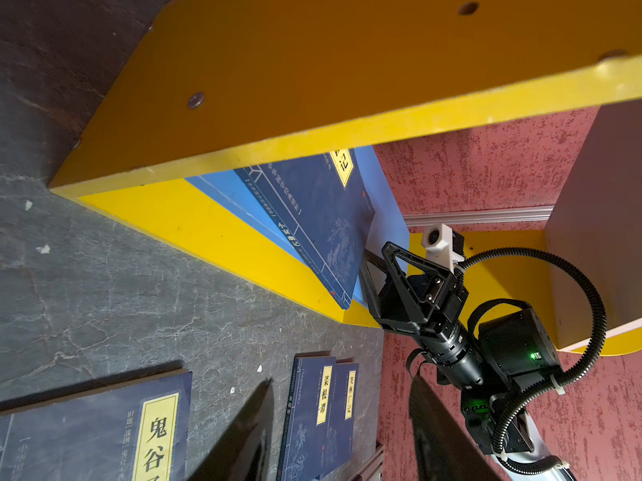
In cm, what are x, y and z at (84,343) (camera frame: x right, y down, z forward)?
(-18.1, 7.4, 22.4)

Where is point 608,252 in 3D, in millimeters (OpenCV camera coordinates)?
(289, 11, 249)

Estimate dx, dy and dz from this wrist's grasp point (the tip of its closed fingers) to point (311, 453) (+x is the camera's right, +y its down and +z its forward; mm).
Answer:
(-22, 299, 387)

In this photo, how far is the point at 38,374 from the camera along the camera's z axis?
20.3 cm

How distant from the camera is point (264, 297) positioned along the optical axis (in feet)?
1.31

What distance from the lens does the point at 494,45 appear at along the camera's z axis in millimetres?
75

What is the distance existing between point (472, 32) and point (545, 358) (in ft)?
1.01

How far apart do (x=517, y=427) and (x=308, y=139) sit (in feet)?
1.24

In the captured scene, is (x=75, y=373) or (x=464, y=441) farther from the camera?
(x=75, y=373)

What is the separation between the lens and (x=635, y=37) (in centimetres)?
5.7

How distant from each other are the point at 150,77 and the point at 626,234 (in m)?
0.41

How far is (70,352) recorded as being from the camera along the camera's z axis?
0.22m

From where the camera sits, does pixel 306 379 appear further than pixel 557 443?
No

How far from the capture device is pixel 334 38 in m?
0.11

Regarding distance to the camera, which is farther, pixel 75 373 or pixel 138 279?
pixel 138 279

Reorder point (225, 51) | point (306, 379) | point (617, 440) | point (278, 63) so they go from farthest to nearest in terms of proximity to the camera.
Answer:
point (617, 440)
point (306, 379)
point (225, 51)
point (278, 63)

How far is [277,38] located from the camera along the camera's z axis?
138mm

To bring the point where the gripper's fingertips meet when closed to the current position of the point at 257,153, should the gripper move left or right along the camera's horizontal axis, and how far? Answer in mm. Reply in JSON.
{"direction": "left", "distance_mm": 33}

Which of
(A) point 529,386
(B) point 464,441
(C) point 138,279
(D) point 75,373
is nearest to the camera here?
(B) point 464,441

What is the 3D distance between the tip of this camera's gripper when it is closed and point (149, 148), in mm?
152

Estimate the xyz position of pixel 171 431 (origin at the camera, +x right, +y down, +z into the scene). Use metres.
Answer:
(-0.137, 0.166, 0.265)

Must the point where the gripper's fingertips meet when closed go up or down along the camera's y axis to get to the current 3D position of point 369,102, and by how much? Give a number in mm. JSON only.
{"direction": "up", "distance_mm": 94}

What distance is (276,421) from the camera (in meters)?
0.42

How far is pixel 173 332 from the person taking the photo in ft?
0.94

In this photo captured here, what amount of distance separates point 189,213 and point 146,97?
0.386ft

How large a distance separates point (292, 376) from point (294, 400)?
0.108 ft

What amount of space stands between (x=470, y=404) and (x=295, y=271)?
29.0cm
